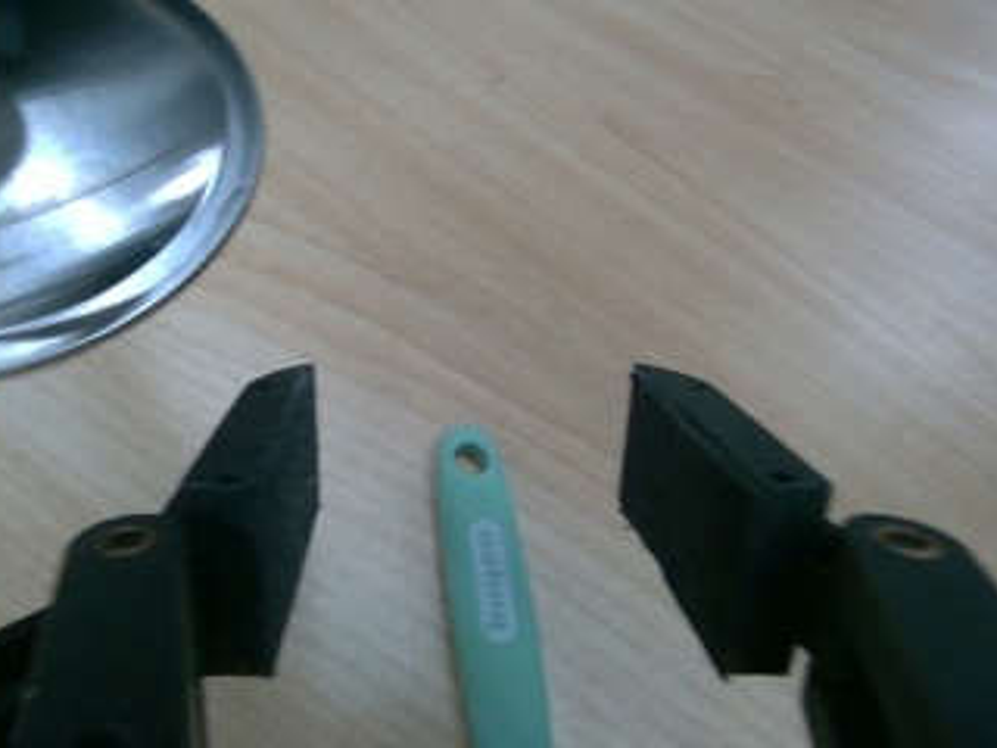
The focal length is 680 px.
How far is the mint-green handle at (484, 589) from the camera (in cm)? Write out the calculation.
Physical size ≈ 1.7 cm
Opposite edges: (448, 596), (527, 582)
Size in the image = √((527 - 448)² + (596 - 582)²) = 80 px
Depth = focal length · physical size / size in the image = 680 · 1.7 / 80 = 14.4 cm
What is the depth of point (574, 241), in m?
0.191
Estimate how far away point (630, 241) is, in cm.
19.5
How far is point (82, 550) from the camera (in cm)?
6.5
